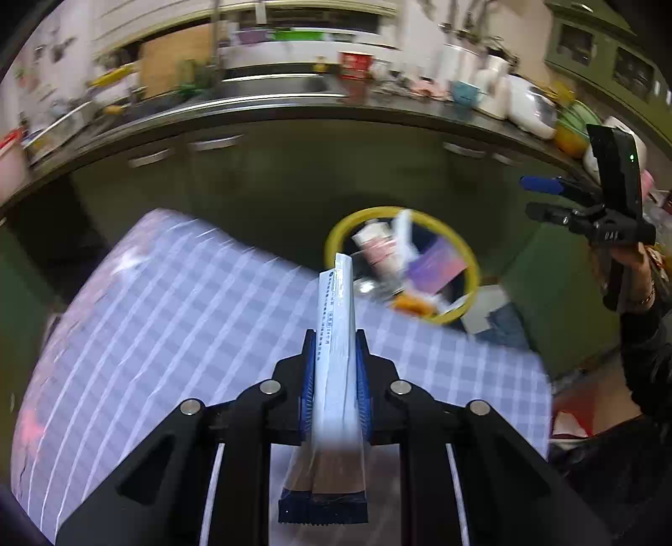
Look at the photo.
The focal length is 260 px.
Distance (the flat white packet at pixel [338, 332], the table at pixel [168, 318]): 208 mm
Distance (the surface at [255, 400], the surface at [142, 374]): 207 mm
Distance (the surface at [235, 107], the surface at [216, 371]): 523 mm
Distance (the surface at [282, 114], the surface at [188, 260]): 386 mm
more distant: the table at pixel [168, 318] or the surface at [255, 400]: The table at pixel [168, 318]
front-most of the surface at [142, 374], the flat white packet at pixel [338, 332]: The flat white packet at pixel [338, 332]
